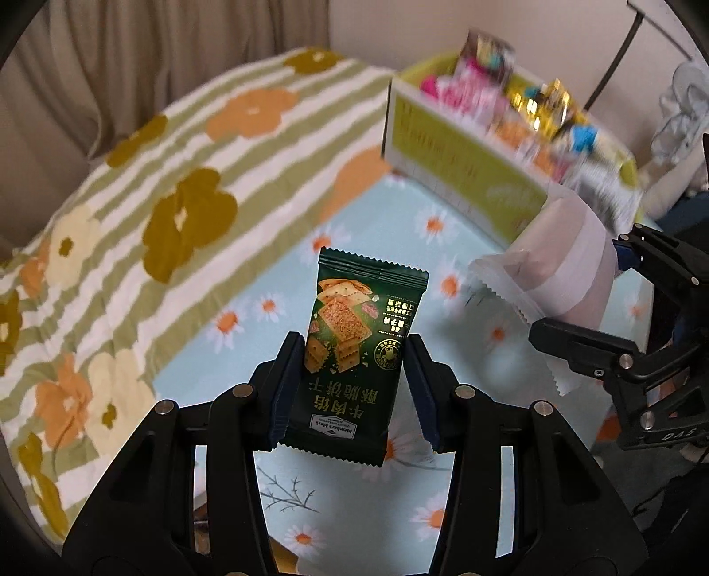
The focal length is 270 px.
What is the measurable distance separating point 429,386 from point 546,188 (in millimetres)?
212

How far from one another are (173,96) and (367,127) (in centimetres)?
85.4

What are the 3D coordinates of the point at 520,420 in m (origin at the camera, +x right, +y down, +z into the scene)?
(0.049, 0.045, 0.061)

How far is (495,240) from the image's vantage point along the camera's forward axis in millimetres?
292

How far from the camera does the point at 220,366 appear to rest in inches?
9.37

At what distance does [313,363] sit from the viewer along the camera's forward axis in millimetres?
115

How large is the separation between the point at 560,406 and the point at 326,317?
0.999 feet

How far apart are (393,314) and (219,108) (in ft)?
3.057

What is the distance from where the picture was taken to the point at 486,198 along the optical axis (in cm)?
25.9

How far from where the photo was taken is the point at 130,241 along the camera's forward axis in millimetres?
507

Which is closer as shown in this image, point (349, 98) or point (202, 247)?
point (202, 247)

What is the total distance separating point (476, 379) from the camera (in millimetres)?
239

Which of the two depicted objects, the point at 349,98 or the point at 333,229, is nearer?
the point at 333,229

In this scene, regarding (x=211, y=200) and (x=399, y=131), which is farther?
(x=211, y=200)

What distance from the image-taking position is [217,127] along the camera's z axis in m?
0.670

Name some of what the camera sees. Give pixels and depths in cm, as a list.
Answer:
- green cracker packet (355, 355): 11.5 cm

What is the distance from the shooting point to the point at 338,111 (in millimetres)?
690

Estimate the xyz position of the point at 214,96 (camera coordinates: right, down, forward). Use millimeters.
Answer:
(-502, -628, 733)
